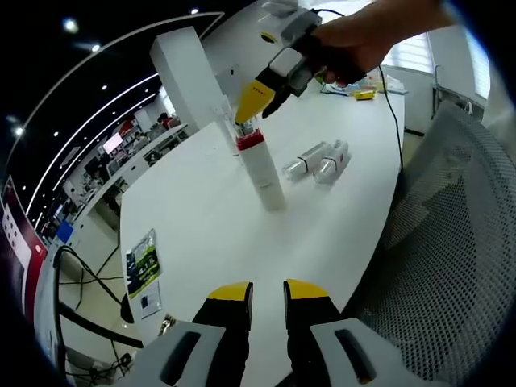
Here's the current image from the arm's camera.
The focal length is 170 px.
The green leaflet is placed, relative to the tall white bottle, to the left in this shot.
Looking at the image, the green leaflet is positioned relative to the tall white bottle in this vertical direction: down.
